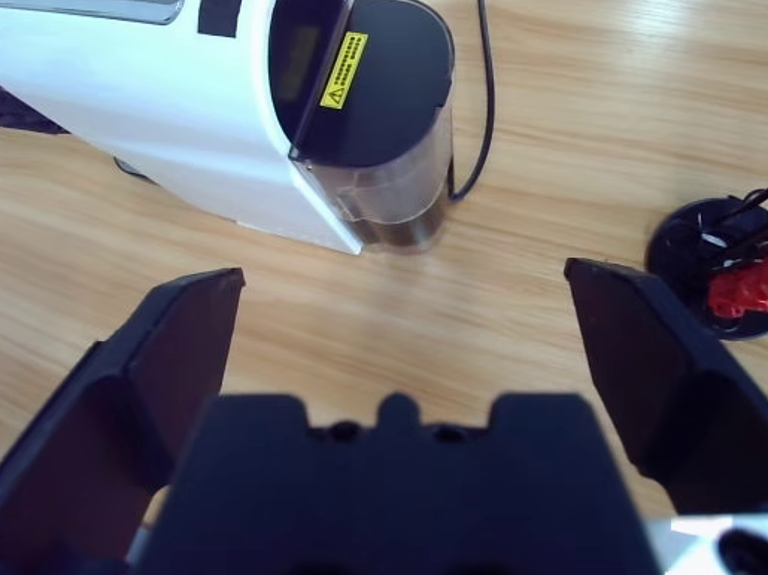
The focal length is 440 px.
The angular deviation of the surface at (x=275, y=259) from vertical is 90°.
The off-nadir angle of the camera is 16°.
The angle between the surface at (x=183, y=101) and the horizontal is 68°.
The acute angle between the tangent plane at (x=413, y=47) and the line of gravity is 89°.
